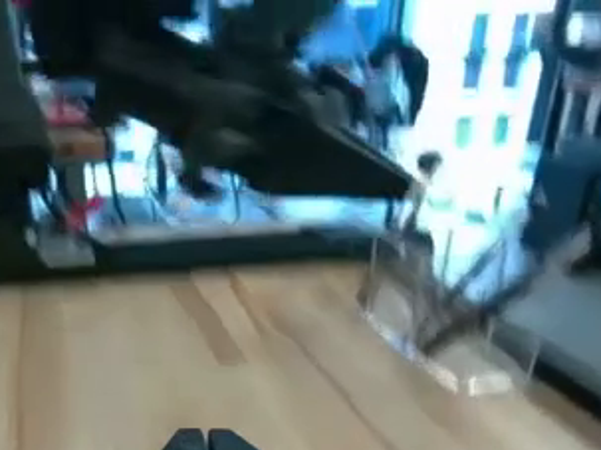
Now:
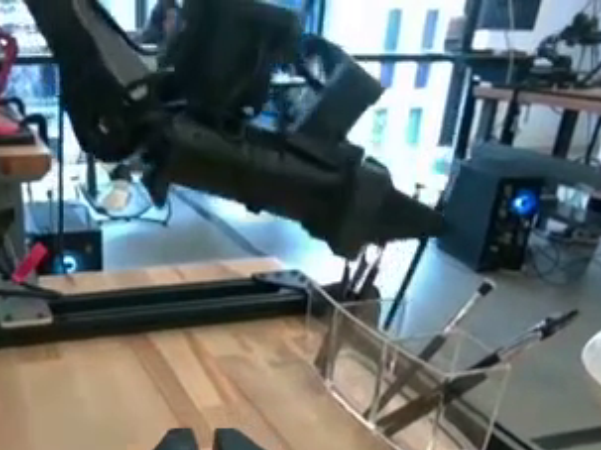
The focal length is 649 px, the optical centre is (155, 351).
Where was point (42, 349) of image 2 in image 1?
[83, 283]
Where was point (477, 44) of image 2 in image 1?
[569, 40]
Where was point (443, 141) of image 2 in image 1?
[530, 139]
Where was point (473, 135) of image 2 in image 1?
[562, 130]
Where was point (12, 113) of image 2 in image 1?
[80, 106]
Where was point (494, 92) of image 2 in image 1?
[586, 84]
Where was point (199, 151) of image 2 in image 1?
moved
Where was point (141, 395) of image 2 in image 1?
[177, 325]
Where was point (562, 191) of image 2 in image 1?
out of view
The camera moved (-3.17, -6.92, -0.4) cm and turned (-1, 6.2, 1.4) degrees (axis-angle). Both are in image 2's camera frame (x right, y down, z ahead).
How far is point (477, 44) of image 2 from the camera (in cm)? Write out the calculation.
Match in image 1: (569, 40)
Lens distortion: too large to triangulate
Depth ≈ 375.4 cm
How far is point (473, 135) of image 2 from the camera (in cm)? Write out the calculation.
Match in image 1: (562, 130)
Lens distortion: too large to triangulate
Depth ≈ 369.5 cm
